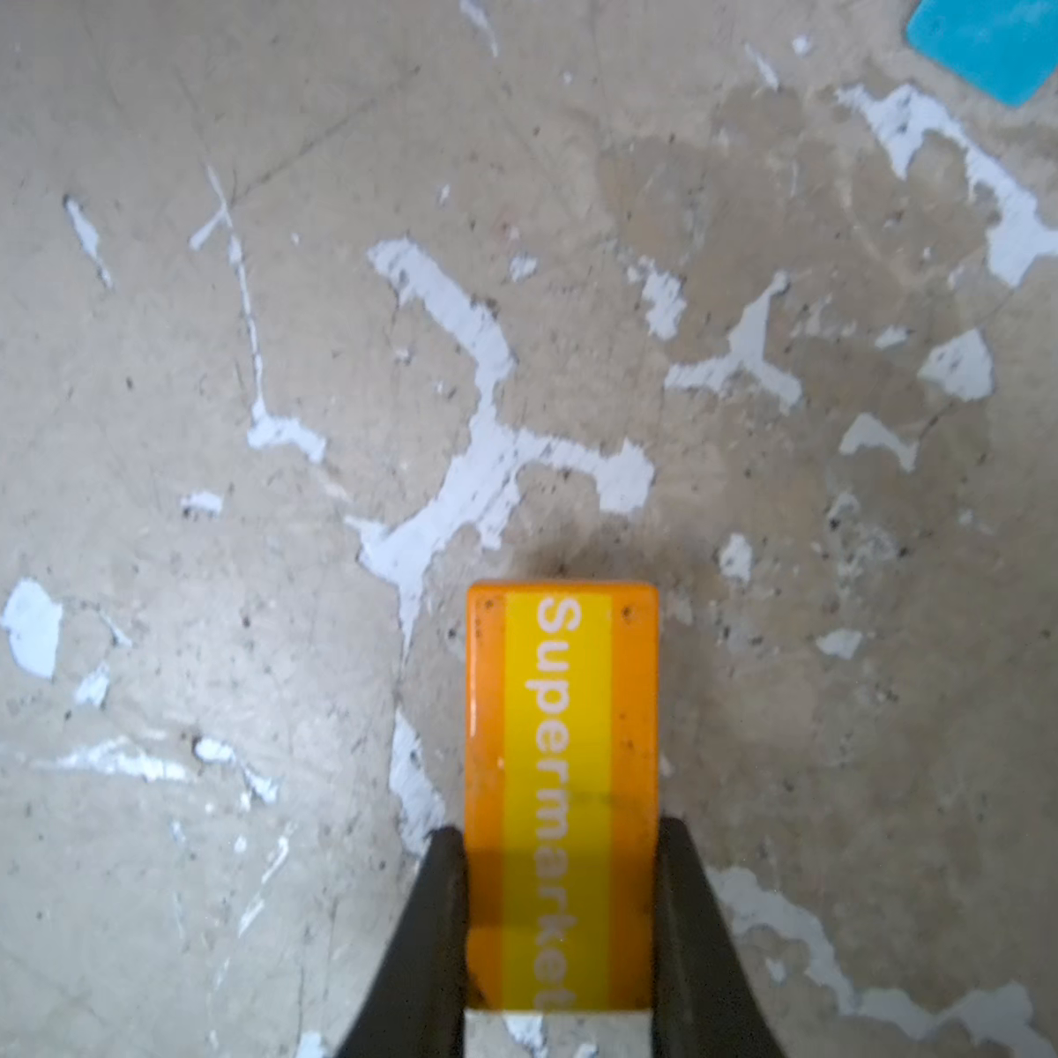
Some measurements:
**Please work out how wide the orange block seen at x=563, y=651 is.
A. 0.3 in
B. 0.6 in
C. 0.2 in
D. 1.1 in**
D.

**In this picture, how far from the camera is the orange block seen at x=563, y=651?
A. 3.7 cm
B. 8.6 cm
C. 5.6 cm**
B.

